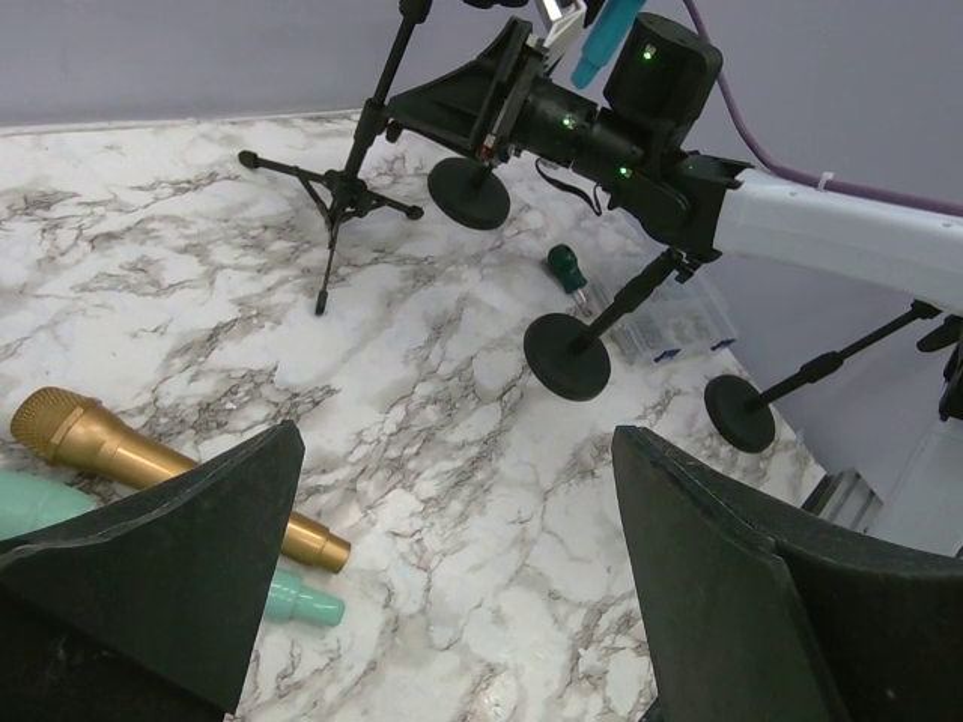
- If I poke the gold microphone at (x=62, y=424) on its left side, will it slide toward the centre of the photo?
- Yes
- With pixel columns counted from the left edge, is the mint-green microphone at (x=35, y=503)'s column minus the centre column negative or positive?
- Negative
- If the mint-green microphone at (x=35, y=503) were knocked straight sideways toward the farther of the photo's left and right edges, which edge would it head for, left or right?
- Right
